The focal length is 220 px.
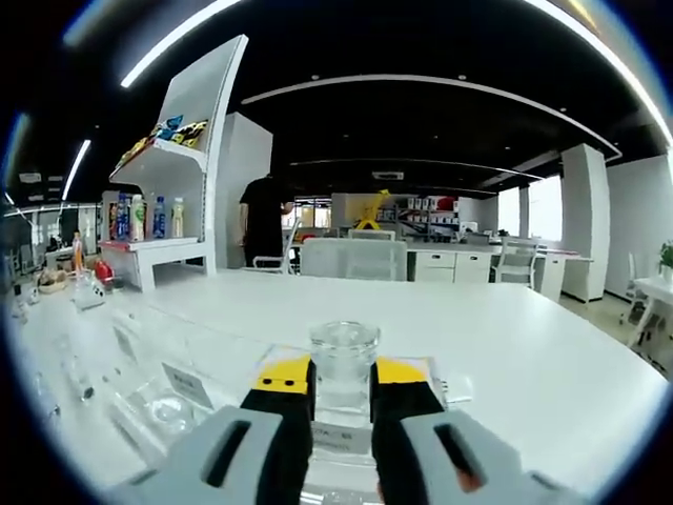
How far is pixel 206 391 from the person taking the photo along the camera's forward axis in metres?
0.103

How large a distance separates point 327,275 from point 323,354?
86.0 cm

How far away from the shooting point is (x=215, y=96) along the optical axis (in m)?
0.729

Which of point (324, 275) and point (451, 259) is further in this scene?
point (451, 259)

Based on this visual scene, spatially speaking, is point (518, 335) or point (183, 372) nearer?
point (183, 372)

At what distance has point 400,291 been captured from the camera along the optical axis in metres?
0.694

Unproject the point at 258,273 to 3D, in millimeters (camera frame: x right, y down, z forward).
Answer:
(-384, 87, 923)

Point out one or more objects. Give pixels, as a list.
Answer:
- clear reagent bottle (342,370)
- clear reagent rack (137,389)
- white table (547,358)

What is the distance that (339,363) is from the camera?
91 millimetres

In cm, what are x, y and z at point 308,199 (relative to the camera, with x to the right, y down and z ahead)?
(-95.2, -139.4, 557.1)

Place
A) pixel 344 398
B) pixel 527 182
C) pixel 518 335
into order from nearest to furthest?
pixel 344 398
pixel 518 335
pixel 527 182

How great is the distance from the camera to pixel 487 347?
1.061 ft

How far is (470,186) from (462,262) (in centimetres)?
413.0

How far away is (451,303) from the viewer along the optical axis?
0.577 metres

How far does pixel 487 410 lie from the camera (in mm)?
177

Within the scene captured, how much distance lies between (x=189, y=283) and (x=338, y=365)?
83.4 cm

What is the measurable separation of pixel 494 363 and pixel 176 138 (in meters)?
1.207

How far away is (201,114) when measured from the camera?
758mm
